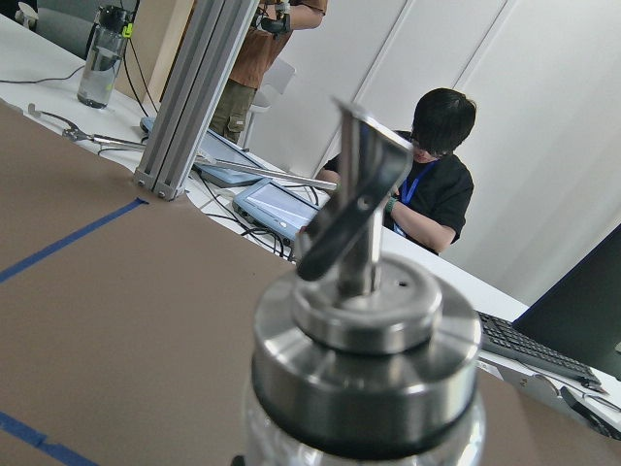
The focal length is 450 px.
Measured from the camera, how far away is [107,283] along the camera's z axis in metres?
0.451

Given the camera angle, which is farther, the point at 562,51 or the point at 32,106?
the point at 562,51

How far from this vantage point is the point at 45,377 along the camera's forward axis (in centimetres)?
33.9

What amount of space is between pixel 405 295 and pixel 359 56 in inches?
91.93

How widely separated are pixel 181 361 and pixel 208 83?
1.127 feet

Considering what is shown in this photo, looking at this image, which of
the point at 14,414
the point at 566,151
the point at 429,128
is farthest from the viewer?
the point at 566,151

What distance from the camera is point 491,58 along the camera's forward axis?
7.294 ft

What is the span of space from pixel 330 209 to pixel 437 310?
6.2cm

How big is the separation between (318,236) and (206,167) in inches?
34.11

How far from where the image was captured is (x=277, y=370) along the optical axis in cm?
18.0

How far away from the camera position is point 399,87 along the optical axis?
92.05 inches

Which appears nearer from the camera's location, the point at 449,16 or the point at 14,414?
the point at 14,414

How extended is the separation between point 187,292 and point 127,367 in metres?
0.129

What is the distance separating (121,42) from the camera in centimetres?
102.5

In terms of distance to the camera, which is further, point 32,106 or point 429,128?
point 429,128

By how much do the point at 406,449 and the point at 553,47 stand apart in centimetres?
248.8

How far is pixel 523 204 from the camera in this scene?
2.432m

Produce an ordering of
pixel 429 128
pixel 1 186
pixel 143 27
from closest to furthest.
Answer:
pixel 1 186 < pixel 143 27 < pixel 429 128

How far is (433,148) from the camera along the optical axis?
4.948ft

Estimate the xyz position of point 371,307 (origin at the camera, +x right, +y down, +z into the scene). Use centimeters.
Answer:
(2.4, 3.1, 18.2)

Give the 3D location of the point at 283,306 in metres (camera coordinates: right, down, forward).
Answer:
(-0.013, 0.034, 0.201)

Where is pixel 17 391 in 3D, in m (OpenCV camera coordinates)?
(-0.210, 0.115, 0.320)

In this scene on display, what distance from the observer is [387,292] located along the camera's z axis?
0.629 ft
